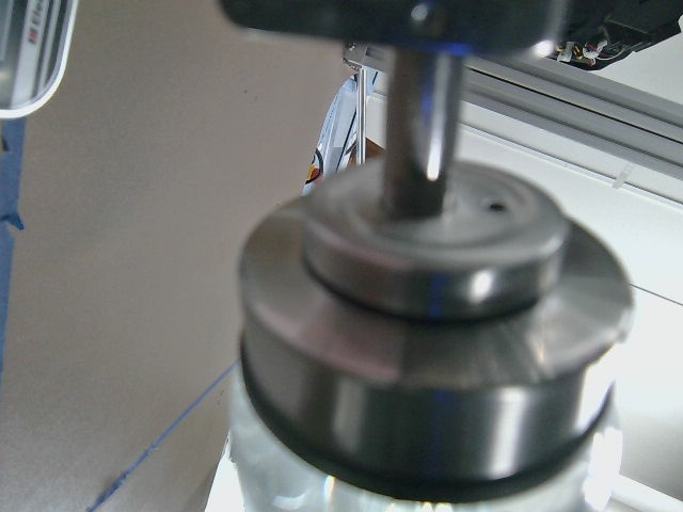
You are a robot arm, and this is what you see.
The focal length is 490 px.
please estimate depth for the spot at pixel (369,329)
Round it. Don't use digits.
Sixteen centimetres.
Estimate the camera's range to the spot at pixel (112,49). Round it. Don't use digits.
Twenty-one centimetres.
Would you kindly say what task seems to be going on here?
Possibly handling a metal-topped glass container
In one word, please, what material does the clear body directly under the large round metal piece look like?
Glass
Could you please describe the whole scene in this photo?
A shiny, round metal piece with a narrow post on top fills much of the view, sitting on a clear, glass-like body. Behind it is a brown surface with strips of blue tape, along with pale panels and a grey rail on the right. Part of a clear item with a pale rim shows in the top left corner, and some dark equipment with wires is in the top right.
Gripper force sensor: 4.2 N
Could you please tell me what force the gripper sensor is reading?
4.2 N
